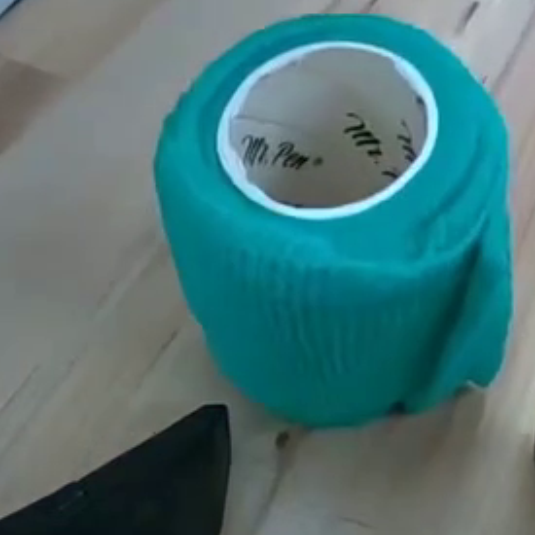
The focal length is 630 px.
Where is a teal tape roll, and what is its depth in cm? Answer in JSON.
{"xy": [337, 220], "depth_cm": 7.2}
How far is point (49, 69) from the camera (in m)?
0.171
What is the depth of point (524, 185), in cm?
14.7
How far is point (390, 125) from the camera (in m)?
0.087
